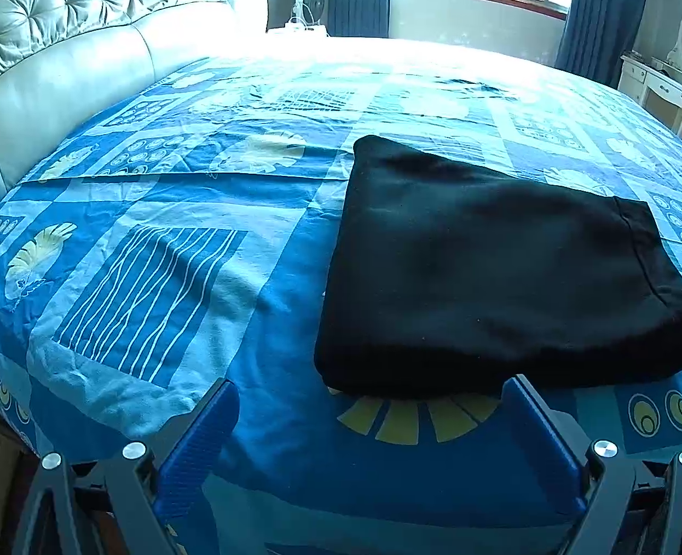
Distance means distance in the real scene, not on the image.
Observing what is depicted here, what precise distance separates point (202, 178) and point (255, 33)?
1.506 metres

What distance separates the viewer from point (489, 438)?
0.537 ft

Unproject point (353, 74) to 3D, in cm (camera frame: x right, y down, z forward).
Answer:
(2.2, -49.5, 71.9)

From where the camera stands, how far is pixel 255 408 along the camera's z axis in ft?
0.606

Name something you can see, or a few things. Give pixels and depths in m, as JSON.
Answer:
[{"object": "black pants", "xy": [503, 272], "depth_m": 0.195}, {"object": "blue patterned bedsheet", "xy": [152, 272], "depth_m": 0.269}]

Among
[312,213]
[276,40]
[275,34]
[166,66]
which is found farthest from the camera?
[275,34]

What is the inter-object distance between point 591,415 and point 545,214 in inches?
6.17

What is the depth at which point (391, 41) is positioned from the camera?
3.912ft

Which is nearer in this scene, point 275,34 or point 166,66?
point 166,66

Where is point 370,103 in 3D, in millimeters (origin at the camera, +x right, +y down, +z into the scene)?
(48, -312, 549)

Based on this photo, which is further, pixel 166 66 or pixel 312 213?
pixel 166 66

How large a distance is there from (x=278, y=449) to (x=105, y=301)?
0.205 m

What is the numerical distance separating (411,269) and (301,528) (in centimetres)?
16.3

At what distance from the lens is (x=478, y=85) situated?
66.8 centimetres

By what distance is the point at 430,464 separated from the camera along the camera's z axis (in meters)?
0.158

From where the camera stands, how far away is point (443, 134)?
17.71 inches

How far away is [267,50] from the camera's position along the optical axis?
107.7 centimetres

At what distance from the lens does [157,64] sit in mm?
831
